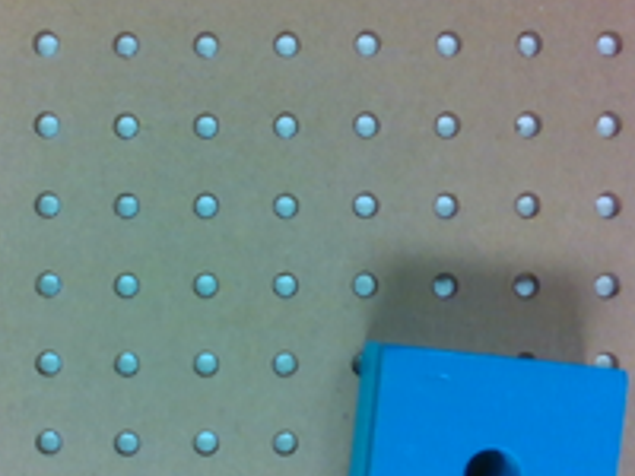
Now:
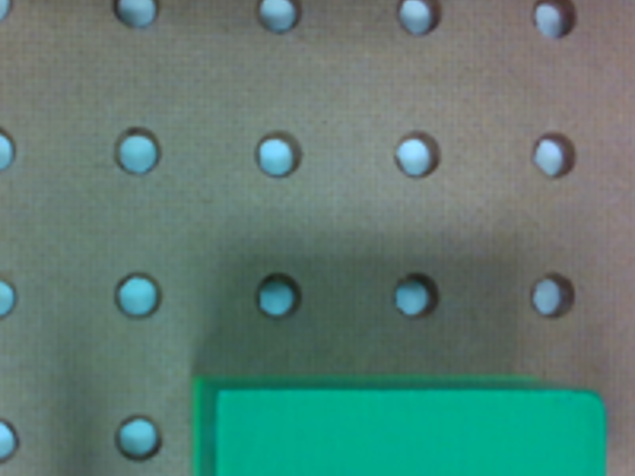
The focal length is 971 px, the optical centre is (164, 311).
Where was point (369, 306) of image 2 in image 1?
out of view
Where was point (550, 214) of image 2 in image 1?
out of view
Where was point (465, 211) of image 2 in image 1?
out of view
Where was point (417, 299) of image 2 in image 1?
out of view
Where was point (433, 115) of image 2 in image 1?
out of view
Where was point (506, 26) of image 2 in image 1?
out of view
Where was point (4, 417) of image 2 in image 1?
out of view
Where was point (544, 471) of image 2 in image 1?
out of view
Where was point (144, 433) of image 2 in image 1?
out of view
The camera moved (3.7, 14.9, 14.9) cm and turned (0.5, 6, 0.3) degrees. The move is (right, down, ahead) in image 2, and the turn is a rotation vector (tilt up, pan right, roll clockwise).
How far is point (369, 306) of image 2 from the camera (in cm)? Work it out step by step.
In image 1: out of view, so can't triangulate
Depth ≈ 17.6 cm
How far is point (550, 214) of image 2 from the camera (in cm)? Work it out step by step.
In image 1: out of view, so can't triangulate
Depth ≈ 18.0 cm
